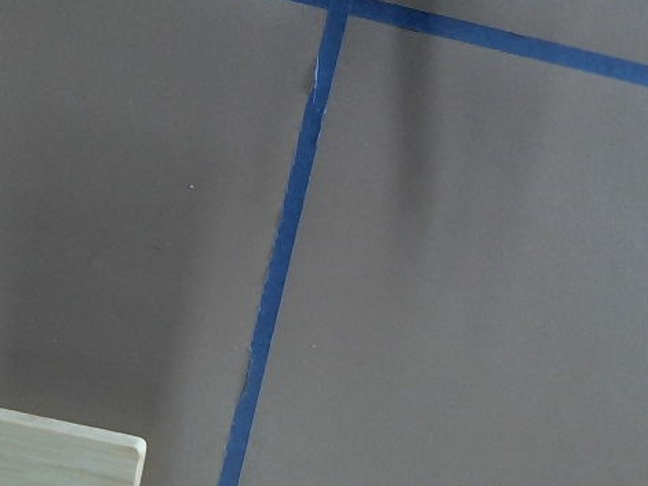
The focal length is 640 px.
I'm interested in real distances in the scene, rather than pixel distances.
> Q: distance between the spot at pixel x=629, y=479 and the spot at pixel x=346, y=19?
~283mm
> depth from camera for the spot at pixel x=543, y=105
~335mm
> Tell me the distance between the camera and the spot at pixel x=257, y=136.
~323mm
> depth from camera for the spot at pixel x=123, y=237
~319mm
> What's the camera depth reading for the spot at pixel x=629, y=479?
~344mm
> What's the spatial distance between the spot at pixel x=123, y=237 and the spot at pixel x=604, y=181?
~248mm
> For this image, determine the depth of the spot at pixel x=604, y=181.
~339mm
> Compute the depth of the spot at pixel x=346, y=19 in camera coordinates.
~326mm
